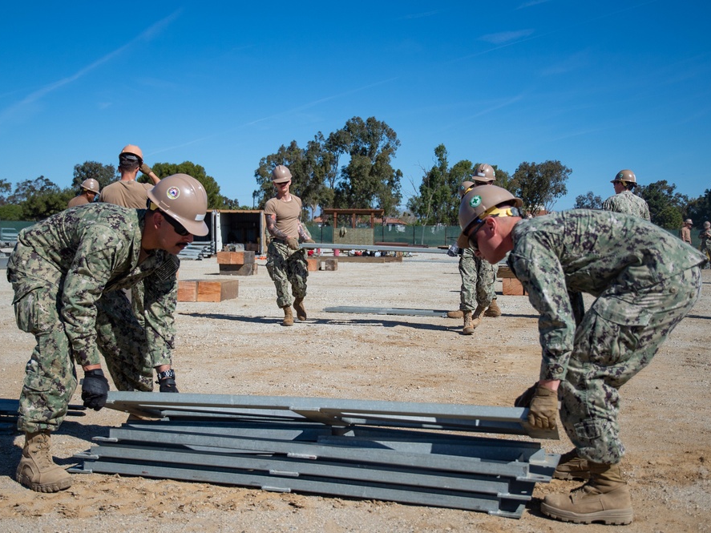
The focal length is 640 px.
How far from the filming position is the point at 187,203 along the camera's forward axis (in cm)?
394

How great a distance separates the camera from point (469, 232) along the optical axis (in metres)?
3.75

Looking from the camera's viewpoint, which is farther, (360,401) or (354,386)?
(354,386)

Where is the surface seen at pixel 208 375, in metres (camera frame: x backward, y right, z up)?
(-6.62, -1.53, -1.14)

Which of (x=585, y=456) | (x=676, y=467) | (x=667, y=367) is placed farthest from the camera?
(x=667, y=367)

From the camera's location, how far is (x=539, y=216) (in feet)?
11.6

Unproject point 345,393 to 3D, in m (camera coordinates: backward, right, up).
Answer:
(-5.88, -0.10, -1.16)

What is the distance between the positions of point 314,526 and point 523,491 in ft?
3.69

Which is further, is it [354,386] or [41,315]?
[354,386]

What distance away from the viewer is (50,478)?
3.79 meters

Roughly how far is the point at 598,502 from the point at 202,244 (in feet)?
113

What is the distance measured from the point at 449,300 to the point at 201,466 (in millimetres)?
10677

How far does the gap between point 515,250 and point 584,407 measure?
88 centimetres

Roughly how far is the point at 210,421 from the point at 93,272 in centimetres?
124

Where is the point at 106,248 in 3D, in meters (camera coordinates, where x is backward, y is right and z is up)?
(-3.72, -1.47, 0.11)

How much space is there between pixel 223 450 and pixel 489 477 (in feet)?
5.27

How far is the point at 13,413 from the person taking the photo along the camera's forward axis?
4.78m

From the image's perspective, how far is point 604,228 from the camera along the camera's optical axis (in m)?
3.45

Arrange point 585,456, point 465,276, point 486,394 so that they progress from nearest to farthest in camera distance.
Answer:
point 585,456 < point 486,394 < point 465,276

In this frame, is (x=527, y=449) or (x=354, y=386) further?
(x=354, y=386)

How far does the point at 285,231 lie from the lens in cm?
994

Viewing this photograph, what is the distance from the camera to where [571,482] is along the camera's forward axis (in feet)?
13.3

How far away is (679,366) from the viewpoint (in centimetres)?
734
